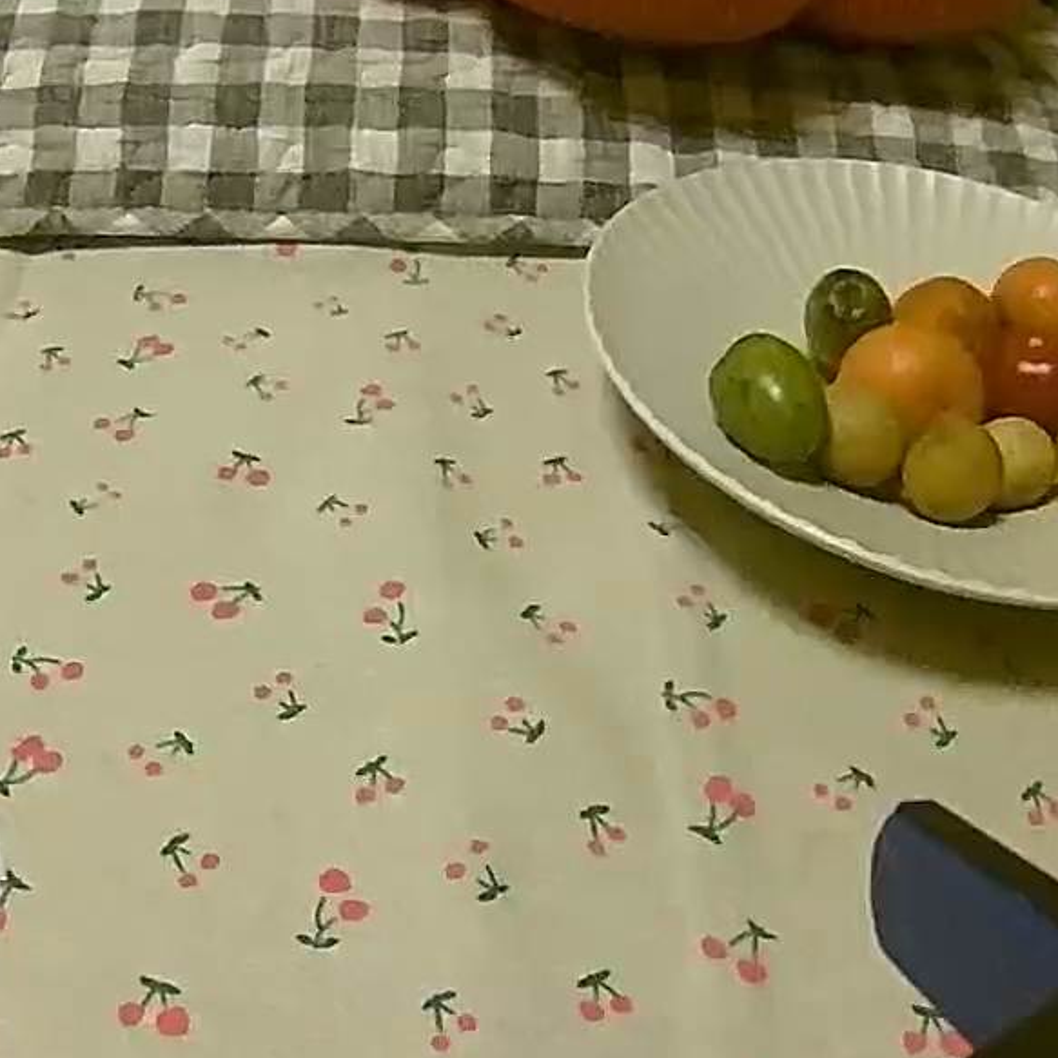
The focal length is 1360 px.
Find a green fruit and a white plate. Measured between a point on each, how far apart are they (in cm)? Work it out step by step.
Green fruit: at (768, 392), depth ≈ 32.9 cm
White plate: at (706, 260), depth ≈ 40.8 cm
Difference across the image ≈ 4.7 cm
Depth difference = 40.8 − 32.9 = 7.9 cm
Straight-line distance = √(difference across the image² + depth difference²) = √(4.7² + 7.9²) = 9.2 cm
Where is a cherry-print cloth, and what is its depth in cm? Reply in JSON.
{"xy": [434, 784], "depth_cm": 28.3}
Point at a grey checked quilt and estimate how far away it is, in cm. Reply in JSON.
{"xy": [51, 31], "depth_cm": 44.5}
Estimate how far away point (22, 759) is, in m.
0.284
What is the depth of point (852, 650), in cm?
31.8
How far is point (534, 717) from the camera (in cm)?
29.7
